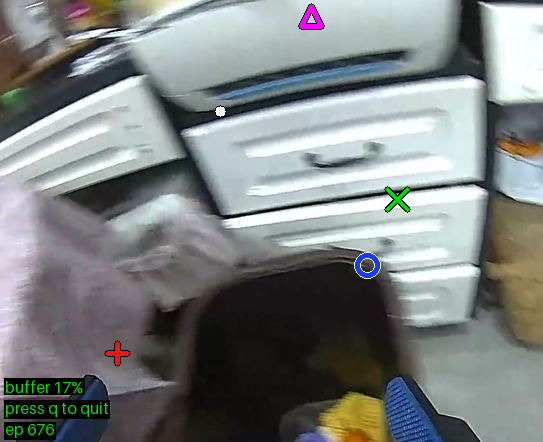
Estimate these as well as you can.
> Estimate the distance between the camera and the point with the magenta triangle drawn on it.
Around 415 millimeters
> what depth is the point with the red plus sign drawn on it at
Around 299 millimeters
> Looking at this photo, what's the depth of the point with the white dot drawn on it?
Around 564 millimeters
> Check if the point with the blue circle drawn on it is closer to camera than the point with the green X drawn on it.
Yes
